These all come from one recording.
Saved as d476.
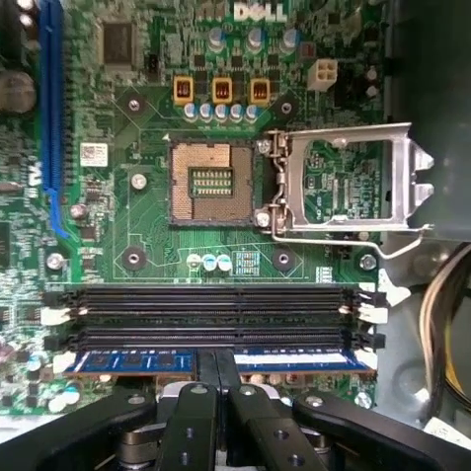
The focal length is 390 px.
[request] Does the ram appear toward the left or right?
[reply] left
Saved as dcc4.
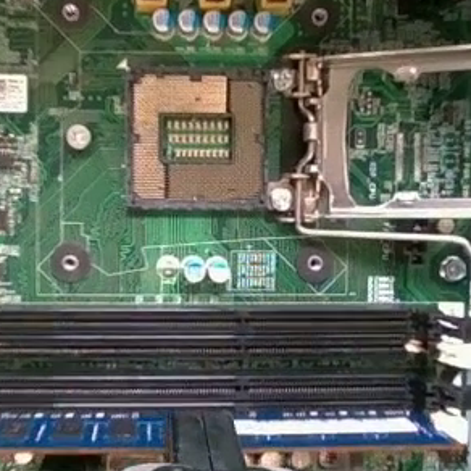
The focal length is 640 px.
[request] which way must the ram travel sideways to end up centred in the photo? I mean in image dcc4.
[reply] right
